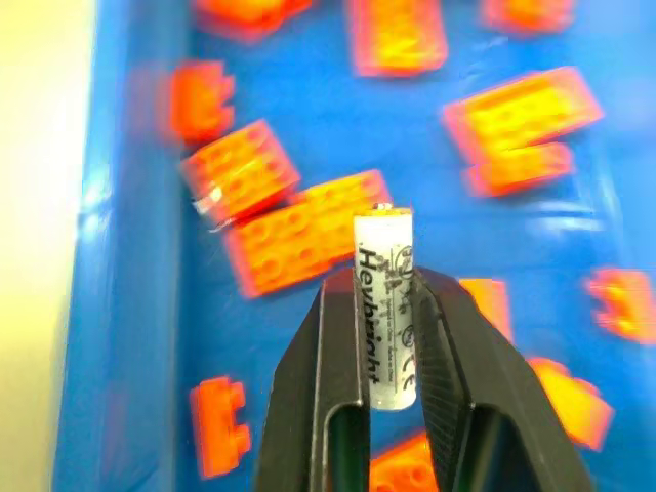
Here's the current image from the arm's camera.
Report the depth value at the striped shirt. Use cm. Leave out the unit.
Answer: striped shirt not found
For this photo, is point (262, 337) or point (268, 18) closer to the camera?
Answer: point (262, 337)
Where in the image do you see the small silver-grey cylindrical battery, and how far from the camera (in cm)?
Answer: (384, 309), 9.0 cm
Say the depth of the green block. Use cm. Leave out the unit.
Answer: green block not found
